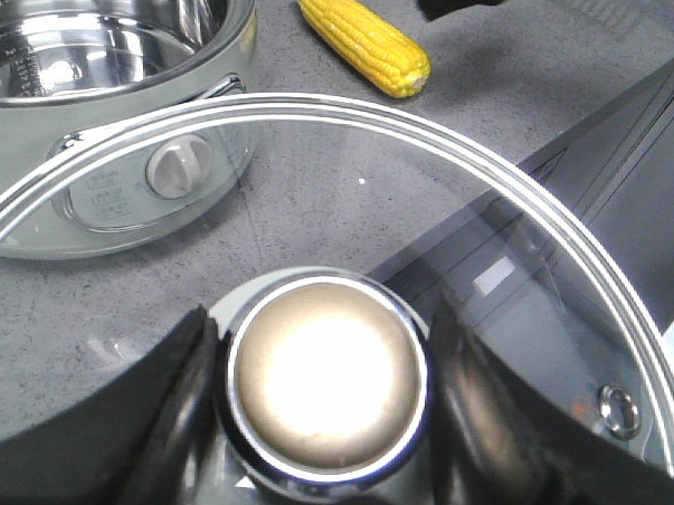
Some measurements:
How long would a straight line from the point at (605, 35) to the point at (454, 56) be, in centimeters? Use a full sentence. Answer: Going straight from the point at (605, 35) to the point at (454, 56) covers 21.1 cm.
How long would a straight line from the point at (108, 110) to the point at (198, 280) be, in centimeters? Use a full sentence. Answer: Going straight from the point at (108, 110) to the point at (198, 280) covers 13.3 cm.
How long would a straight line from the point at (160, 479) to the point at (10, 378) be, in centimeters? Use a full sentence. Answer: Going straight from the point at (160, 479) to the point at (10, 378) covers 27.3 cm.
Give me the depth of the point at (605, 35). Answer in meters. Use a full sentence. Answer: The point at (605, 35) has a depth from the camera of 0.641 m.
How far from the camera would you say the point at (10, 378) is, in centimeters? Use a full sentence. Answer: The depth of the point at (10, 378) is 30.5 cm.
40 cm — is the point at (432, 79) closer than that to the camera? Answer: No.
